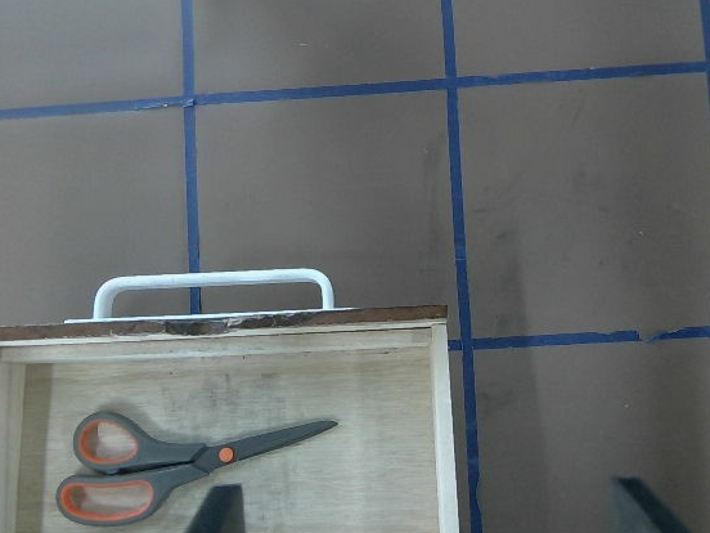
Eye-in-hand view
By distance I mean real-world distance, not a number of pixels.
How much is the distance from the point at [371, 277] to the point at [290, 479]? Approximately 7.7 in
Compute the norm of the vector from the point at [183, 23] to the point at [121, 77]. Approximately 3.0 in
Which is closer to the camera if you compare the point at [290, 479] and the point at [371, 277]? The point at [290, 479]
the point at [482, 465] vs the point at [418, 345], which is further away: The point at [482, 465]
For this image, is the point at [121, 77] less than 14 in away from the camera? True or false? False
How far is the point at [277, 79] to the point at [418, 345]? Approximately 11.4 in
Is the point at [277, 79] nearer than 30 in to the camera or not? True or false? True
